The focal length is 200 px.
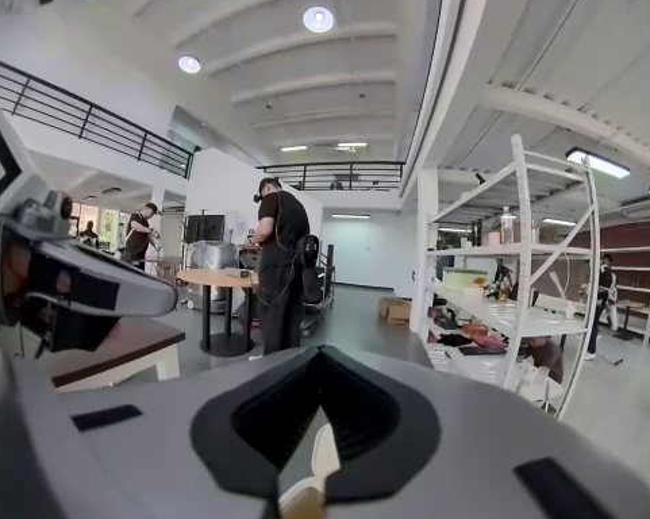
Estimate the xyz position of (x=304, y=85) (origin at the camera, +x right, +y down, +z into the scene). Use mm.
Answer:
(-500, -4586, 4335)

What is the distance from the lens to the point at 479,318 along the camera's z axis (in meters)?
1.11

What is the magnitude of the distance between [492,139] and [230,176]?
4.93m

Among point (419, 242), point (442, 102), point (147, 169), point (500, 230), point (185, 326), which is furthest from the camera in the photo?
point (147, 169)

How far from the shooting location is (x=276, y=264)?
1.44m

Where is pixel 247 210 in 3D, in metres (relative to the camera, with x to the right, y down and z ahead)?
(-1.653, -1.053, 4.126)

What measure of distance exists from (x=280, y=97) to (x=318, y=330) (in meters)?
6.23

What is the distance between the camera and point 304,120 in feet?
19.62

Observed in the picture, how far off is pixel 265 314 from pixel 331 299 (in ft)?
7.73

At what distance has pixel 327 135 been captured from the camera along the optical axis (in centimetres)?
679.8

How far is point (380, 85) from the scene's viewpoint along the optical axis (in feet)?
13.68

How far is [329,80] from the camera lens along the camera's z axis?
13.646ft

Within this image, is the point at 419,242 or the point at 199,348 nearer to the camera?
the point at 199,348

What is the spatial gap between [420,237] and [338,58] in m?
4.66

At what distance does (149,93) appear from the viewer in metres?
3.02

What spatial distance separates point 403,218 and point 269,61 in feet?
18.12

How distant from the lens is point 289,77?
14.007 feet

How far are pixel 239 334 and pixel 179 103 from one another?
589.3cm

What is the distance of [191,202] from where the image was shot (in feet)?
14.95

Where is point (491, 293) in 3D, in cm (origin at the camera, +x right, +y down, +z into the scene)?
(146.4, 32.1, 152.8)

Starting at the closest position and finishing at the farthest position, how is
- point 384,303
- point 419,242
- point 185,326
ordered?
1. point 185,326
2. point 419,242
3. point 384,303

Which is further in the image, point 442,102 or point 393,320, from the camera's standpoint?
point 393,320

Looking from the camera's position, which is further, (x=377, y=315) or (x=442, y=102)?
(x=377, y=315)
